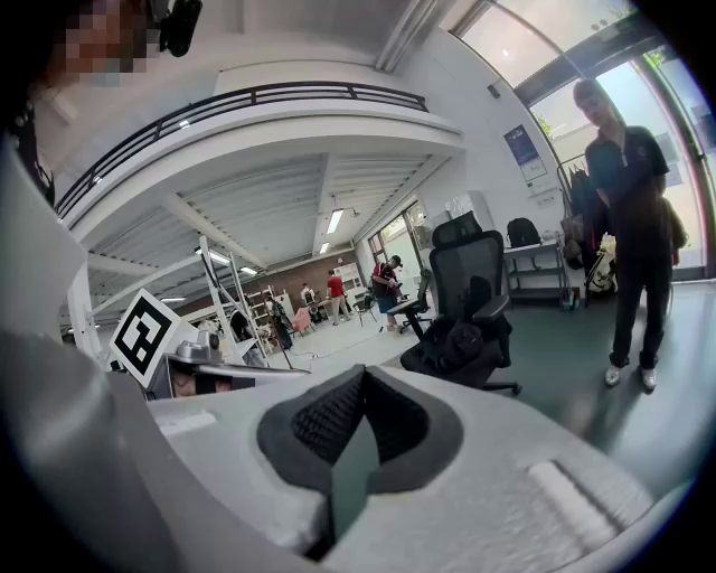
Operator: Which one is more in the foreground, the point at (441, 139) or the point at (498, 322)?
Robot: Closer: the point at (498, 322)
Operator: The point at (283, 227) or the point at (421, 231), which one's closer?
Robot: That would be the point at (421, 231).
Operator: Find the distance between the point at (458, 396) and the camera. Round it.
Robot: 6 centimetres from the camera.
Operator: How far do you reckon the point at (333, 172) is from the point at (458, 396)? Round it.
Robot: They're about 287 centimetres apart.
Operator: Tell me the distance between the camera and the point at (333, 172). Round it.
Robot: About 231 centimetres from the camera.
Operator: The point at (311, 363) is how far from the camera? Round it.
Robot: 299 centimetres from the camera.
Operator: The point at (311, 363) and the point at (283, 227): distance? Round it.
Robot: That's roughly 296 centimetres.
